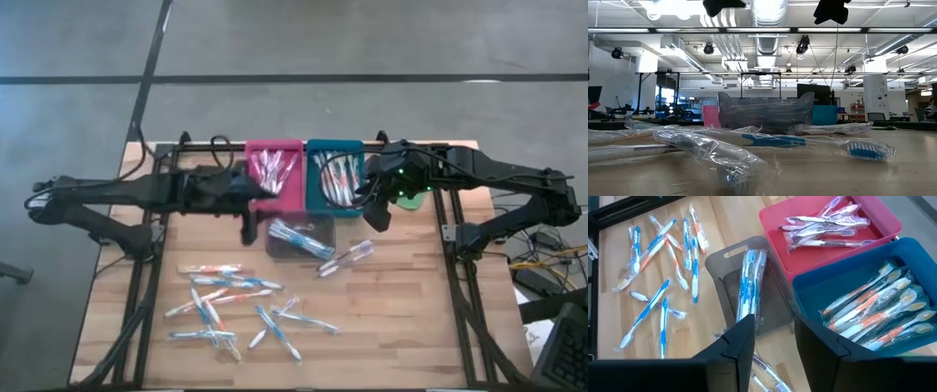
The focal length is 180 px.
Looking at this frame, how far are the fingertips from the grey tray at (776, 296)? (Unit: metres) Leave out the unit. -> 0.291
